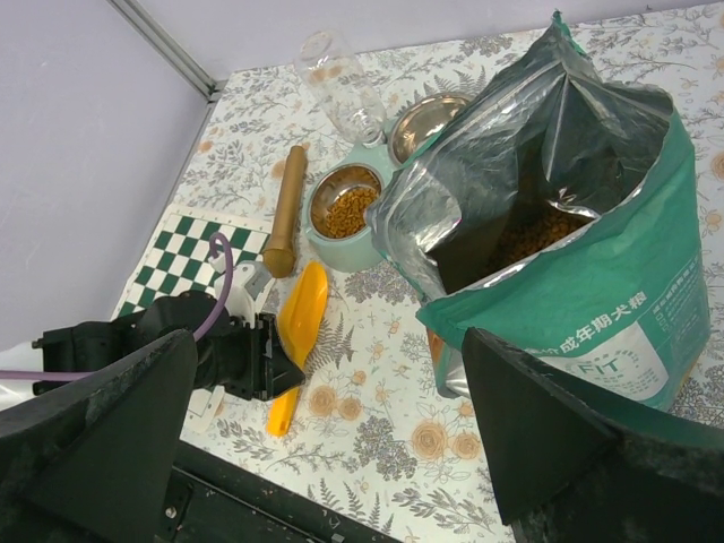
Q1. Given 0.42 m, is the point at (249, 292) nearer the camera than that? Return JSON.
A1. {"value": false}

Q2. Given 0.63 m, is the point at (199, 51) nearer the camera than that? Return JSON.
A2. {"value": false}

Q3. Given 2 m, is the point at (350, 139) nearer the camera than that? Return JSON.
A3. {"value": true}

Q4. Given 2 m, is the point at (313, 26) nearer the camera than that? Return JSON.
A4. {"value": true}

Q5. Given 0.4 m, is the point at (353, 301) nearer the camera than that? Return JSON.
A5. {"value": false}

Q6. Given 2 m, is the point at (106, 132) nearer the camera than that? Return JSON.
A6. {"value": true}

